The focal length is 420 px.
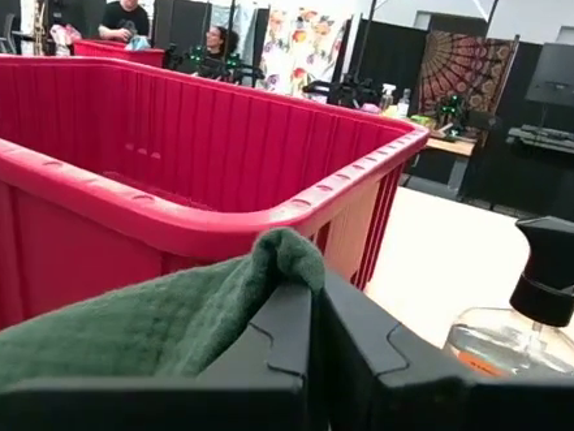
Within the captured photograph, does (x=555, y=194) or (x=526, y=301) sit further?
(x=555, y=194)

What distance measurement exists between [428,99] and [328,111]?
3062 mm

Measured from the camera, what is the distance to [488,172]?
2.91 m

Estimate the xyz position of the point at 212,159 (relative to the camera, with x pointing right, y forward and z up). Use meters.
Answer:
(-0.116, 0.654, 0.087)

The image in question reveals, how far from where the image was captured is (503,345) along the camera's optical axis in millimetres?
262

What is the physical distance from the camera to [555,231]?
0.803ft

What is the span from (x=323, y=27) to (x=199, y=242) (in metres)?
3.71

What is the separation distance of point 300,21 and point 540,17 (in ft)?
5.93

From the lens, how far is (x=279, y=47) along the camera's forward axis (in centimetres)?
364.7

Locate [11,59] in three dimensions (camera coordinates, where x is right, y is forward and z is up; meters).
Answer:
(-0.380, 0.562, 0.215)

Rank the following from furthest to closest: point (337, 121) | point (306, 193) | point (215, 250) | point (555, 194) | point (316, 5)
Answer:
point (316, 5), point (555, 194), point (337, 121), point (306, 193), point (215, 250)

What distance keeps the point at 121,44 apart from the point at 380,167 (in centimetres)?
313.3

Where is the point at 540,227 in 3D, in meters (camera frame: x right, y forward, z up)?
(0.146, 0.249, -0.007)

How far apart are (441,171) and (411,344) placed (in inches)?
119.27

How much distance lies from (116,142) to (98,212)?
1.956 feet

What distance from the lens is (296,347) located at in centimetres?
6.4

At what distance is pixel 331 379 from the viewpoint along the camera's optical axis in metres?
0.09

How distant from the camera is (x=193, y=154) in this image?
2.193 feet

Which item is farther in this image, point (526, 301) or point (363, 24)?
point (363, 24)

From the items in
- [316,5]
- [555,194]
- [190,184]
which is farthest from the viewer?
[316,5]

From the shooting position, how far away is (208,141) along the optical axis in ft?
2.13

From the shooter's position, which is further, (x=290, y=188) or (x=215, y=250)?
(x=290, y=188)

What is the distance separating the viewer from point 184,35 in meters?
3.79
